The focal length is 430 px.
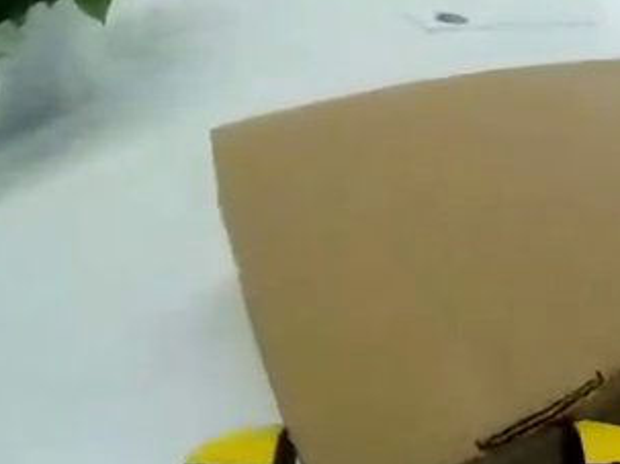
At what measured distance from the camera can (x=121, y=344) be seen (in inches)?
8.79

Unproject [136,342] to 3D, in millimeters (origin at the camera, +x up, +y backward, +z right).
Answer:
(-59, -223, -100)

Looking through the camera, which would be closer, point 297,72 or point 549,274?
point 549,274

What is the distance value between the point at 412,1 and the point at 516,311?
52.9cm

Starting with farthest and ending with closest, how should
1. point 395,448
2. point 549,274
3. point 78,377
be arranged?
point 78,377
point 549,274
point 395,448

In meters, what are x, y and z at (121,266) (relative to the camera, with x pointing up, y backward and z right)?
(-0.021, -0.260, -0.123)

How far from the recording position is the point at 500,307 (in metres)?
0.109

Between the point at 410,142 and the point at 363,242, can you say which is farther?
the point at 410,142

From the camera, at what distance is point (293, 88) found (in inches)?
14.68

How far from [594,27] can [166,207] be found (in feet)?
1.889

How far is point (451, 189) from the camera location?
0.140 metres

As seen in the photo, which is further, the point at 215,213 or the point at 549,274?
the point at 215,213

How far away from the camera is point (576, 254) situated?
0.117 meters

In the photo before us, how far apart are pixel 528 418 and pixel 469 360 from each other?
21 millimetres

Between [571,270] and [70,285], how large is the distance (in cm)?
28.2

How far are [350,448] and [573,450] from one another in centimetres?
5.4

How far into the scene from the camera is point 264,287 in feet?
0.410

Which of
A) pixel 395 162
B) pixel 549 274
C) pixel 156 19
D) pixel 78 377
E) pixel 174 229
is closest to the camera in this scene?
pixel 549 274

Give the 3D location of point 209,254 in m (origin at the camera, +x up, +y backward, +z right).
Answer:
(-0.013, -0.258, -0.061)

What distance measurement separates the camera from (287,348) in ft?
0.364

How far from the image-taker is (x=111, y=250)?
0.271 metres

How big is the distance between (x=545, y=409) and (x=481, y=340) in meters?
0.025

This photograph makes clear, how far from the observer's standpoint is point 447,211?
13.4cm
